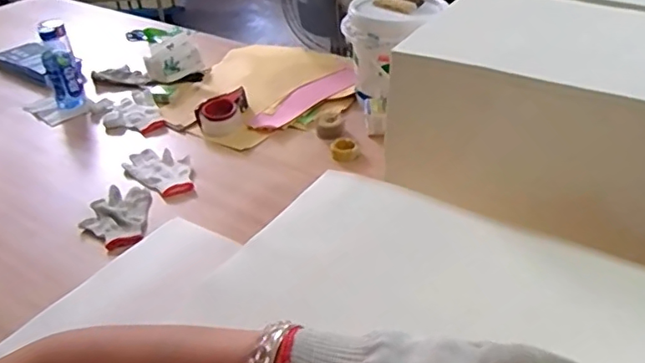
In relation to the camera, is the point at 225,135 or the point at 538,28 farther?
the point at 225,135

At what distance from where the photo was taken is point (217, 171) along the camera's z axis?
1235 mm

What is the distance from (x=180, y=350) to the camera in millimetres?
348

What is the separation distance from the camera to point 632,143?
1.653 ft

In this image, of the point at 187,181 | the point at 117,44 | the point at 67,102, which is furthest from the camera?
the point at 117,44

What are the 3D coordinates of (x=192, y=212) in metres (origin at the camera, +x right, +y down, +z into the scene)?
(-0.262, 0.062, 1.129)

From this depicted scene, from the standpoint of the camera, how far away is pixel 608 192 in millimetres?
527

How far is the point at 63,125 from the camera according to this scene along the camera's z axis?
1406 millimetres

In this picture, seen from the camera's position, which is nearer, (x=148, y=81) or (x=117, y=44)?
(x=148, y=81)

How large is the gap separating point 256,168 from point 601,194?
0.84 m

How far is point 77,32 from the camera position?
6.058 feet

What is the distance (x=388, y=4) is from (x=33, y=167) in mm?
930

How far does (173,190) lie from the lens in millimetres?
1168

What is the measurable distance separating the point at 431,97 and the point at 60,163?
1.01 metres

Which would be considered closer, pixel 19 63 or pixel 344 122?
pixel 344 122

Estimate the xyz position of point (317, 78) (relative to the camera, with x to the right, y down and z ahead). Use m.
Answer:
(-0.012, -0.281, 1.517)

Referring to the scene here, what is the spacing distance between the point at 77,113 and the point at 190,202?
1.691 feet

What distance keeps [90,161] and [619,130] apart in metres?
1.12

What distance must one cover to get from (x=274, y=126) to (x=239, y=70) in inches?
10.77

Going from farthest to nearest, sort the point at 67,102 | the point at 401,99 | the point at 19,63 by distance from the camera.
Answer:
the point at 19,63 > the point at 67,102 > the point at 401,99

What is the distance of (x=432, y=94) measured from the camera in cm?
58.2

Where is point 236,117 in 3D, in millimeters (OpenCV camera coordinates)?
(-207, -155, 1357)

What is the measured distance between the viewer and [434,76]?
0.57 metres
